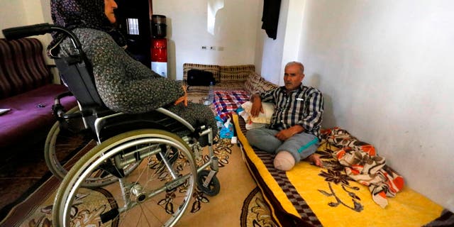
| real length of the wheelchair wheel at pixel (65, 145) | 0.61 metres |
| real length of the striped cushion at pixel (201, 67) | 0.60 metres |
| front-most of the striped cushion at pixel (201, 67), the man sitting on mattress | the man sitting on mattress |
| breadth of the man sitting on mattress | 0.57 metres |
| the man sitting on mattress at pixel (290, 120) → the striped cushion at pixel (201, 67) length | 2.45 metres |
| true distance the wheelchair wheel at pixel (65, 145) to the folded blanket at pixel (364, 165) | 2.56 metres |
